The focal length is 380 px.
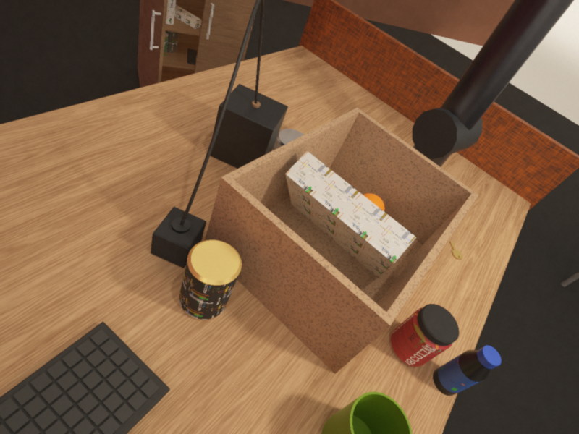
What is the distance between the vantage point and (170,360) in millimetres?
524

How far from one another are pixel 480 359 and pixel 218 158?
1.979 ft

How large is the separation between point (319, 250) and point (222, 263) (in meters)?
0.26

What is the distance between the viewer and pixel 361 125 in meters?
0.81

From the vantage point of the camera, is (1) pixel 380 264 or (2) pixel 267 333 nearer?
(2) pixel 267 333

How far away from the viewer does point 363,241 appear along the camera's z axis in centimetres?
61.5

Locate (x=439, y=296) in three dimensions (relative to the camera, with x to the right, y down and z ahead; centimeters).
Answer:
(30.1, 15.9, 76.5)

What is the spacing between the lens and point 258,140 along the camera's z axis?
755 mm

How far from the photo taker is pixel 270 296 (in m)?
0.60

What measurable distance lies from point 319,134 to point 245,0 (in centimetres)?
146.9

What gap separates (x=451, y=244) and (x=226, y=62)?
163.8 cm

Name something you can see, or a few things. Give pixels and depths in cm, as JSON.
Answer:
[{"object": "jar", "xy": [424, 335], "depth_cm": 58.3}, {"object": "can", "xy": [209, 278], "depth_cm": 49.9}, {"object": "box", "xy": [347, 215], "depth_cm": 61.6}, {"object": "bottle", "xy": [465, 370], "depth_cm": 57.5}]

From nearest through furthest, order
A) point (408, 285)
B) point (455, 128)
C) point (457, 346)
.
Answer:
point (408, 285) < point (457, 346) < point (455, 128)

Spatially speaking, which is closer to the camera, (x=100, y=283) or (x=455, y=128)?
(x=100, y=283)

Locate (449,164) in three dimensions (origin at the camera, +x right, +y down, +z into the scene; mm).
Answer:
(471, -155, 1125)

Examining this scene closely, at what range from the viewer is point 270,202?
73.9cm

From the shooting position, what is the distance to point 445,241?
609 millimetres

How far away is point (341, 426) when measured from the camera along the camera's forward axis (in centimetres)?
47.0
